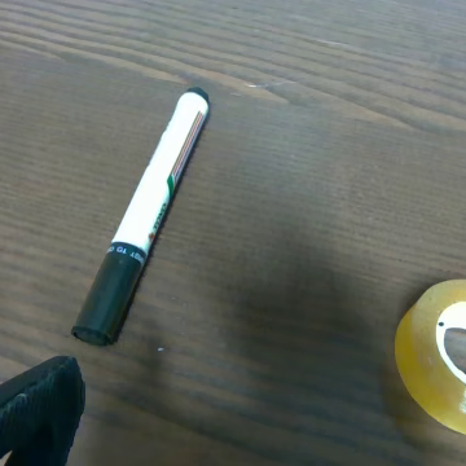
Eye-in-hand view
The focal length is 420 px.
Question: Would the gripper have to move left or right to meet the marker seen at [106, 304]?
Answer: Left

Question: Distance from the jaw tips to the marker seen at [106, 304] along the approach axis? No need to be exact.
Answer: About 61 millimeters

